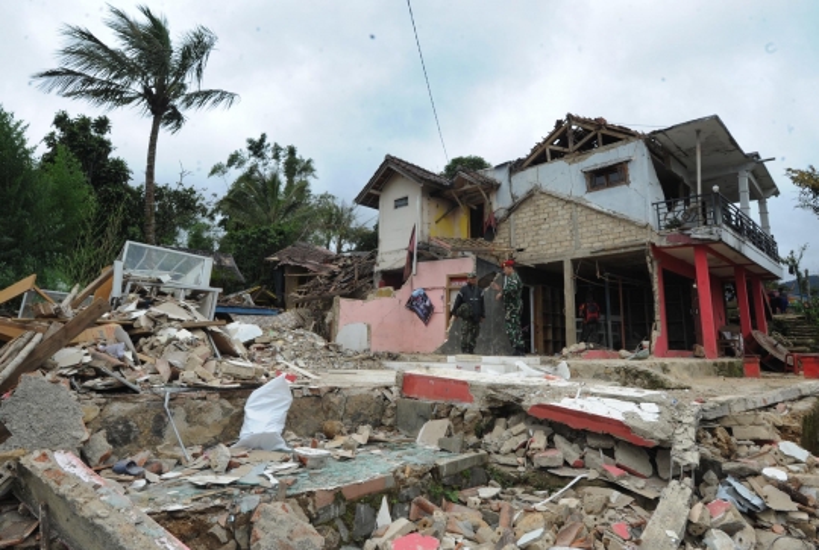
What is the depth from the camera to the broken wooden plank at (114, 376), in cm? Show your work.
Edge pixels: (92, 362), (141, 391)
True span parallel to the image plane ≈ 45.3 cm
Span in the image = √((141 − 92)² + (391 − 362)²) = 57 px
Focal length ≈ 470 px
Distance = focal length × true span ÷ span in the image = 470 × 45.3 ÷ 57 = 373.5 cm
